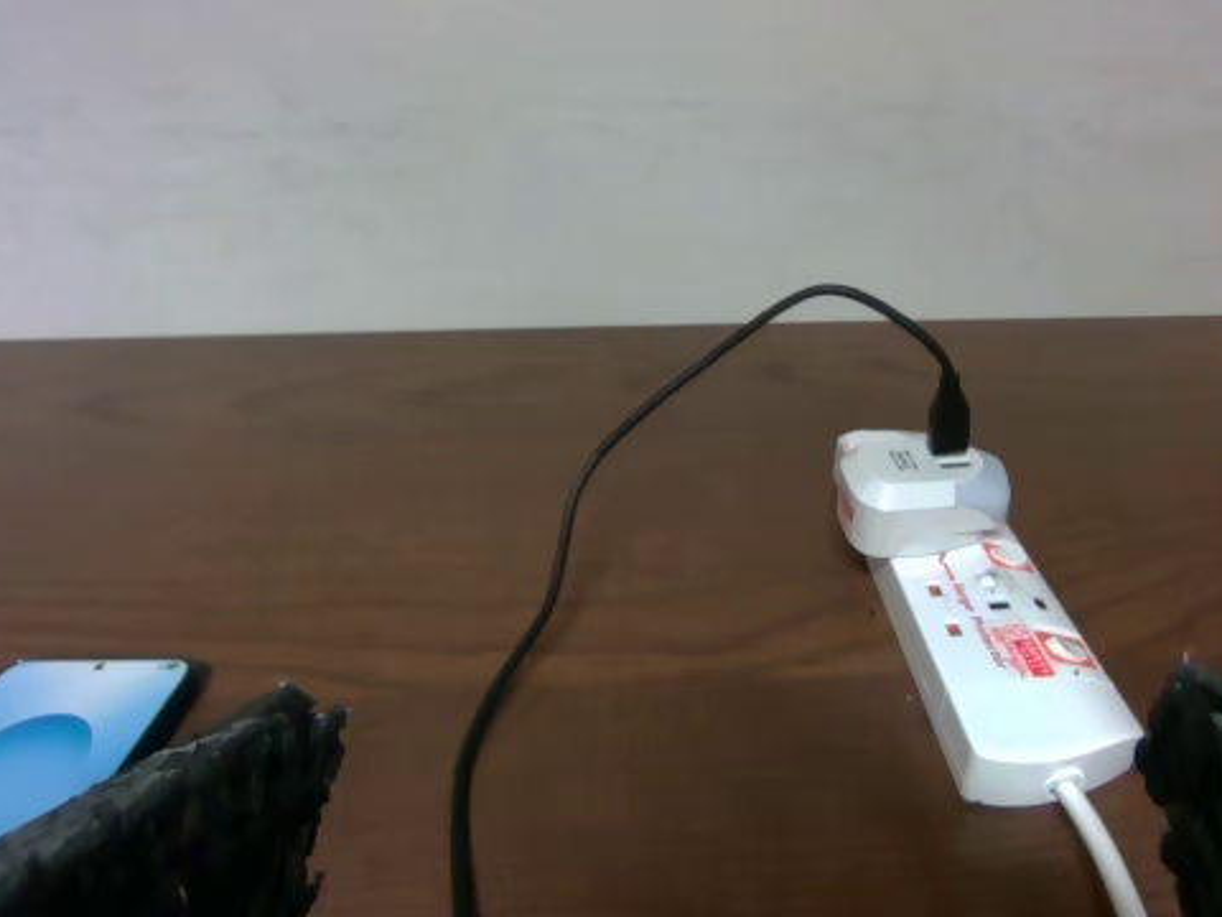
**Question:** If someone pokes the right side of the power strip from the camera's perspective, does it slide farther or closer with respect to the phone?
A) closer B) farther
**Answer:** A

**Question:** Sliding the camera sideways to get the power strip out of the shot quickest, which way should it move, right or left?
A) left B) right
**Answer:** A

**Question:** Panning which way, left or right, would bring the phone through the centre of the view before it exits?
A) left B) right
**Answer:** A

